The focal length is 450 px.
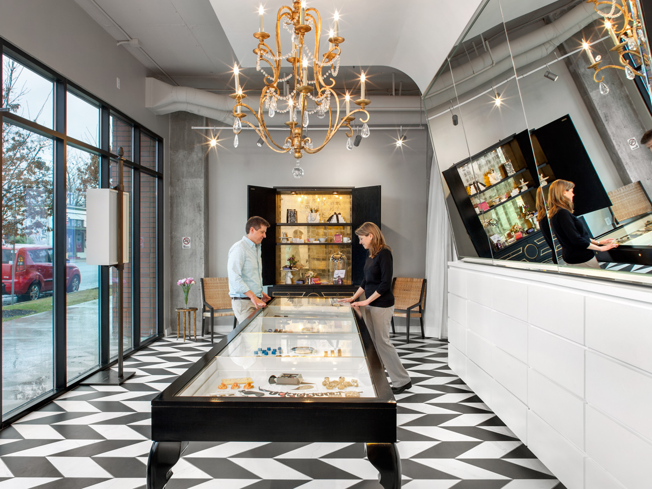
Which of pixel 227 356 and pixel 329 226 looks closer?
pixel 227 356

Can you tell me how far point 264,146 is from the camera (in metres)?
8.19

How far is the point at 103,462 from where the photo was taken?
3.08 metres

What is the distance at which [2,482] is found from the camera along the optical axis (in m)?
2.79

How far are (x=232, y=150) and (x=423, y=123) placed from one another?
343cm

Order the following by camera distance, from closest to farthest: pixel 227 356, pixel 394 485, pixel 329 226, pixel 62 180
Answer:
pixel 394 485, pixel 227 356, pixel 62 180, pixel 329 226

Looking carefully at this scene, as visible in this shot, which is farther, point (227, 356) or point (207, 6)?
point (207, 6)

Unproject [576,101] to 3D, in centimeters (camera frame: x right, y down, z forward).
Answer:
(129, -73, 231)

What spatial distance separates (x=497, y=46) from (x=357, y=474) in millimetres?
3044

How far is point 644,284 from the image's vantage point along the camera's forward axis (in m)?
2.11

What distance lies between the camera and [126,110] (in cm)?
622

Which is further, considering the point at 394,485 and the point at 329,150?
the point at 329,150

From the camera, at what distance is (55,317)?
467cm

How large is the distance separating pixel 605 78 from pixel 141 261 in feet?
20.9

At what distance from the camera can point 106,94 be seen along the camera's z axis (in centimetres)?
565

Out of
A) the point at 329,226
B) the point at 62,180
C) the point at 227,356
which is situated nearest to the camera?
the point at 227,356

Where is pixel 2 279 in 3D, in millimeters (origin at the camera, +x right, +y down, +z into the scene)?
(-2717, 295, 3836)

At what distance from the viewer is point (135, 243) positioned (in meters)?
6.62

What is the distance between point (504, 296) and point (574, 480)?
1.40 metres

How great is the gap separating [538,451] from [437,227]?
5.02 metres

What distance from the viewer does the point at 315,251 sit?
7.96m

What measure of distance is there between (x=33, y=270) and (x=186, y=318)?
146 inches

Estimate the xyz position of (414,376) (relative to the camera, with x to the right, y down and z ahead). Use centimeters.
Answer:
(103, 153, 522)
